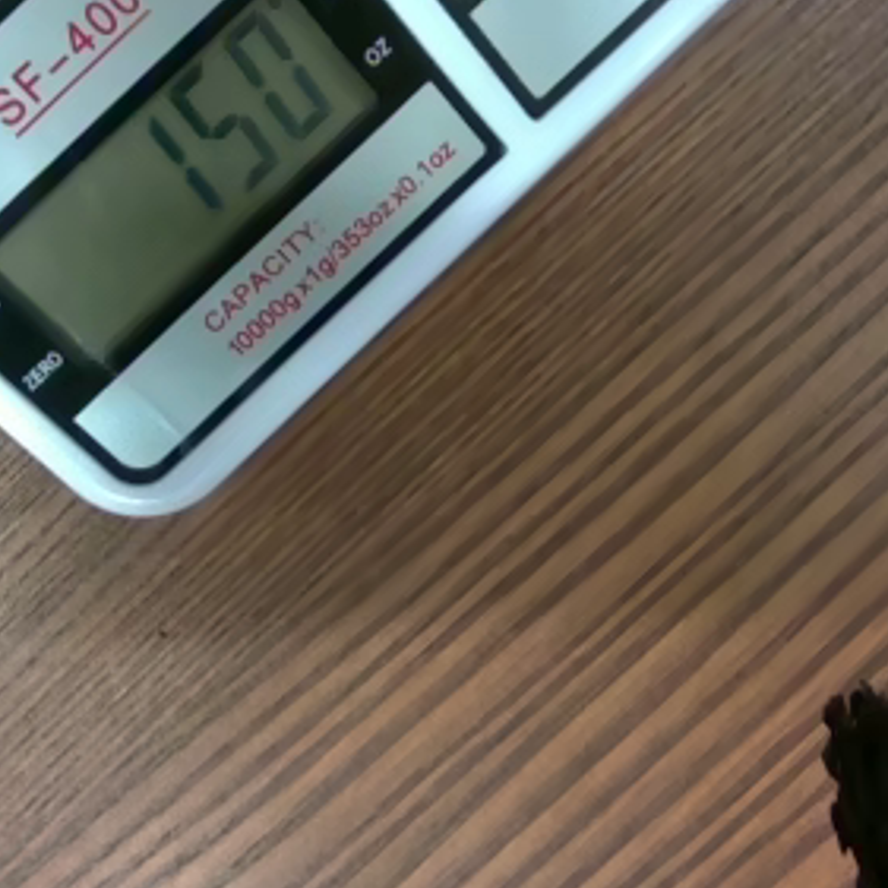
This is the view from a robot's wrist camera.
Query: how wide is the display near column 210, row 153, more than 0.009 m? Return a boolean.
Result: True
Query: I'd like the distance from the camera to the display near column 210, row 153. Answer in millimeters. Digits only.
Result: 130
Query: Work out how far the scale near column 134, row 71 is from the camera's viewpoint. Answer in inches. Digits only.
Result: 5
